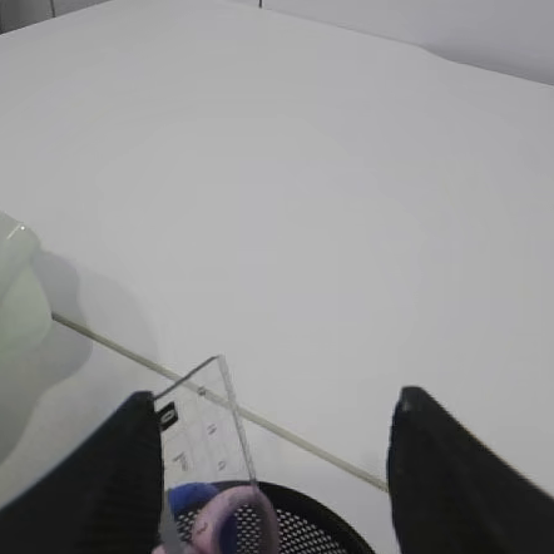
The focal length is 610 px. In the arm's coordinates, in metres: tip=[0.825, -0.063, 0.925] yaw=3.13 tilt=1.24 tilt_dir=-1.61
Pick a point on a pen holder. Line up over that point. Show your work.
Pen holder: pixel (315, 552)
Where the gripper would land: (253, 538)
Gap right in the picture ≈ 0.018 m
Gap up in the picture ≈ 0.002 m
Picture right, in the arm's axes = (cos(yaw), sin(yaw)) = (cos(3.13), sin(3.13)) = (-1.000, 0.012)
Picture up, in the arm's axes = (-sin(yaw), cos(yaw)) = (-0.012, -1.000)
Move = gap right · picture right + gap up · picture up = 0.018 · (-1.000, 0.012) + 0.002 · (-0.012, -1.000) = (-0.018, -0.002) m
New position = tip + move = (0.825, -0.063) + (-0.018, -0.002) = (0.807, -0.065) m
Length of the move = √((-0.018)² + (-0.002)²) = 0.018 m
Already lined up (within 0.02 m)? 0.018 < 0.02, so yes
